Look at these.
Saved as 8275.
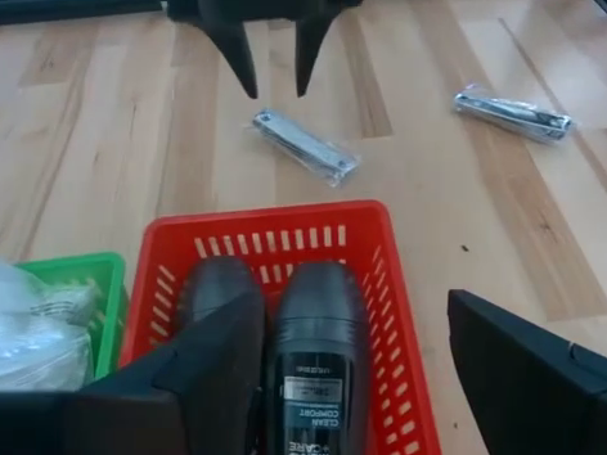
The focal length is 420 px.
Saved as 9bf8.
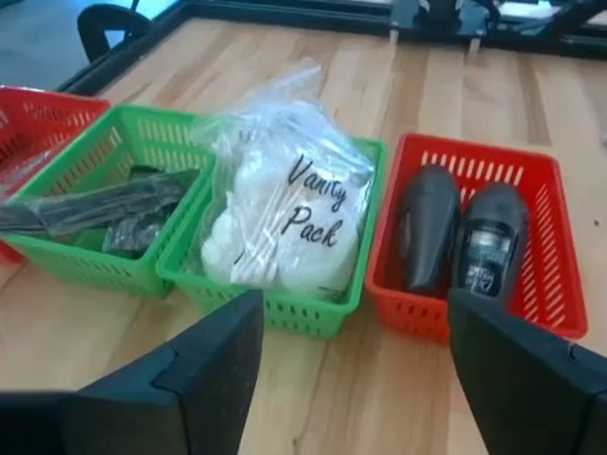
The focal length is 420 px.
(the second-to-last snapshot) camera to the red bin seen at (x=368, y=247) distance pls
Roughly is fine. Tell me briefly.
20 cm or so.
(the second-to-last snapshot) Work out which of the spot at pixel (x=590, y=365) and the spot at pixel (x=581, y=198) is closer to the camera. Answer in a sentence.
It looks like the spot at pixel (x=590, y=365) is nearer.
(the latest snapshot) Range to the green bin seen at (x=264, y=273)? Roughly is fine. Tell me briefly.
22 cm or so.
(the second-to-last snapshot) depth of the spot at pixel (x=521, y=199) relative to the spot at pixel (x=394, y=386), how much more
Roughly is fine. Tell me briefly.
Around 9 cm, I think.
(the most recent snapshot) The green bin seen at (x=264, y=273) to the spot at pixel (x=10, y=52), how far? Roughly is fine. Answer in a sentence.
The distance is about 318 cm.
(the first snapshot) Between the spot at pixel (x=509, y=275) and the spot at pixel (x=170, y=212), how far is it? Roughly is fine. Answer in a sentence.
That's roughly 21 cm.
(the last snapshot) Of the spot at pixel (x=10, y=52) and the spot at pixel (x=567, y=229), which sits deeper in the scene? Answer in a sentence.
The more distant is the spot at pixel (x=10, y=52).
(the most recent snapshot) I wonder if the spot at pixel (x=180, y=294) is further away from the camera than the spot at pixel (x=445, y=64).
No.
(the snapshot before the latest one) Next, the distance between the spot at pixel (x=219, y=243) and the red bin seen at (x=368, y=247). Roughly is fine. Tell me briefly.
7 cm or so.
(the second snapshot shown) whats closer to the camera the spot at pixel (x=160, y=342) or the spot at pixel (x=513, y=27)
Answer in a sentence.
The spot at pixel (x=160, y=342) is closer to the camera.
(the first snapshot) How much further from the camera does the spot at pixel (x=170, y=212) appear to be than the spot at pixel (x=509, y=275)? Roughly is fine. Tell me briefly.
by 5 cm
